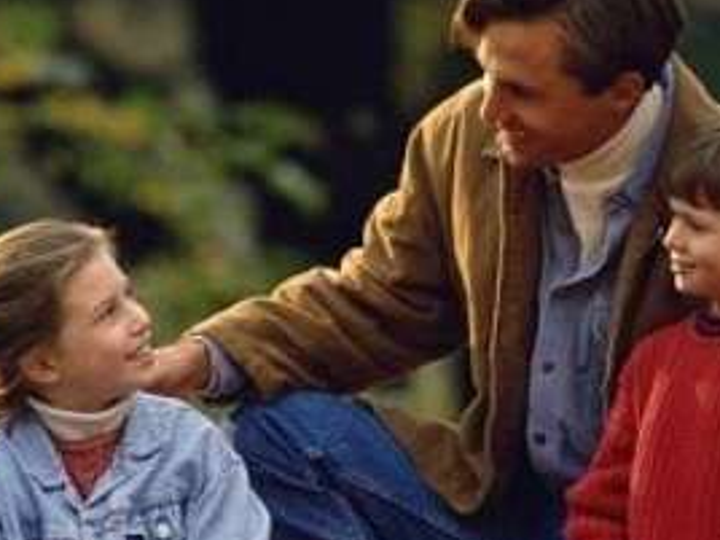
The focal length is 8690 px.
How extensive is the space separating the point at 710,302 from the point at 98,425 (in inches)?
45.0

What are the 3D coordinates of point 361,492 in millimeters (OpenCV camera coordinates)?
(2, 393, 15301)

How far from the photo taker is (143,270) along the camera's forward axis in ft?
89.5

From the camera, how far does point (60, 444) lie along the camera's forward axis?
15.0m

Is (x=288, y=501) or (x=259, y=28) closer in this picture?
(x=288, y=501)

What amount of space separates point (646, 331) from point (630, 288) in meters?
0.09

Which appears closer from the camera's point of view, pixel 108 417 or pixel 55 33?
pixel 108 417

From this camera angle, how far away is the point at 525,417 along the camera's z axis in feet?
49.8

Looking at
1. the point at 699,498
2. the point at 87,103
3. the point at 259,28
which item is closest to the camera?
the point at 699,498

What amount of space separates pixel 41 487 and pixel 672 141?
1233 mm

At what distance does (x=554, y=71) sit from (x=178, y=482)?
1.01 meters

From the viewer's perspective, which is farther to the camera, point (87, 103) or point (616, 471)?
point (87, 103)

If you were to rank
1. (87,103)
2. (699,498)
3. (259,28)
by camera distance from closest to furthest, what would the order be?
(699,498), (87,103), (259,28)

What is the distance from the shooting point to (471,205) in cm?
1530

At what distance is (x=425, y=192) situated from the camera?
1567cm

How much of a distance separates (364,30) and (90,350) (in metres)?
18.7

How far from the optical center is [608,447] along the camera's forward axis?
14.5m

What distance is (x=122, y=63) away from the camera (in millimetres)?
34298

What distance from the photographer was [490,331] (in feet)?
50.1

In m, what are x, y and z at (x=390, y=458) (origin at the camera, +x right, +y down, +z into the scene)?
(0.05, 0.33, 15.39)

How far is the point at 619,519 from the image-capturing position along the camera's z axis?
14458 mm

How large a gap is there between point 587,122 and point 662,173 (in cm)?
22

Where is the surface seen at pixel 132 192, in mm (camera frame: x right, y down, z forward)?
(-719, -247, 27522)
